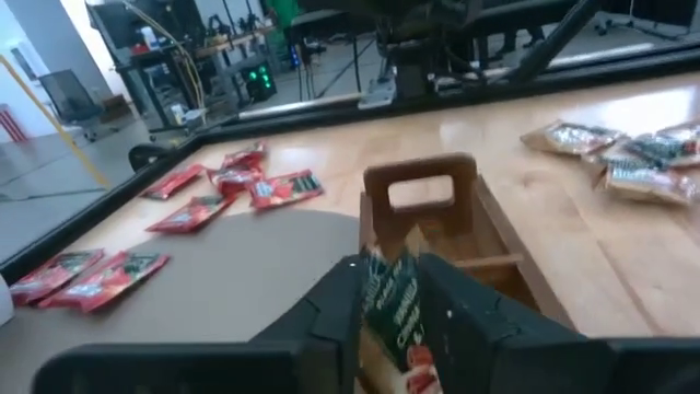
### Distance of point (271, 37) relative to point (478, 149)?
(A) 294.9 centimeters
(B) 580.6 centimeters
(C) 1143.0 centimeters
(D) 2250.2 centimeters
(B)

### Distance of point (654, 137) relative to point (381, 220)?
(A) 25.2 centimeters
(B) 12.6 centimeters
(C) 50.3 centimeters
(A)

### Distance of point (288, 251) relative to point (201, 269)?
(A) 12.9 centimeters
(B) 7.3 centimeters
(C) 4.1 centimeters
(B)

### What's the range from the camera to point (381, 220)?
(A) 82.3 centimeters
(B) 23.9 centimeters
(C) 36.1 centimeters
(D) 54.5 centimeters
(B)

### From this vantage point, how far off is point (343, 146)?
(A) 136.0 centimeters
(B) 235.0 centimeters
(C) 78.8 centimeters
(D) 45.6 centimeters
(D)

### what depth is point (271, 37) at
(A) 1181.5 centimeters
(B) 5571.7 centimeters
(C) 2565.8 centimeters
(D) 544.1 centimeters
(D)

